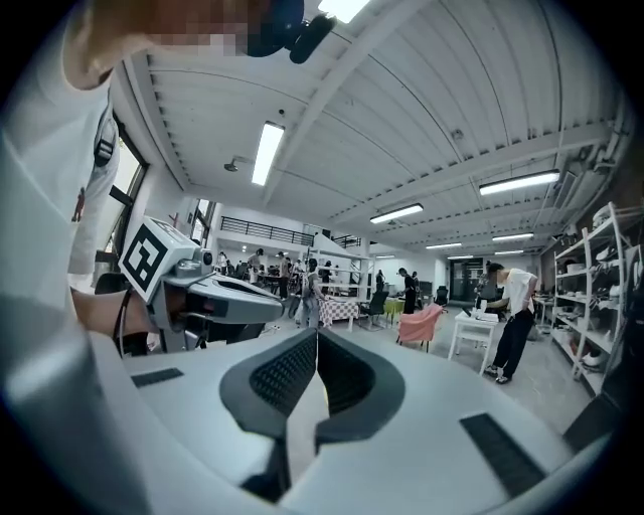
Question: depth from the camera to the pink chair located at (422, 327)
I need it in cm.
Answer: Around 201.5 cm

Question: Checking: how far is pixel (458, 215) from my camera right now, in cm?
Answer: Around 283.1 cm

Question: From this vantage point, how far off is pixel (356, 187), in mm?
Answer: Around 2636 mm

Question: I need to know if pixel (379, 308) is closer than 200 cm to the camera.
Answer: No

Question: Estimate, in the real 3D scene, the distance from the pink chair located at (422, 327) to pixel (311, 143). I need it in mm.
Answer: Around 3183 mm

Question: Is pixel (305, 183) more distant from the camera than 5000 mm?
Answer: No

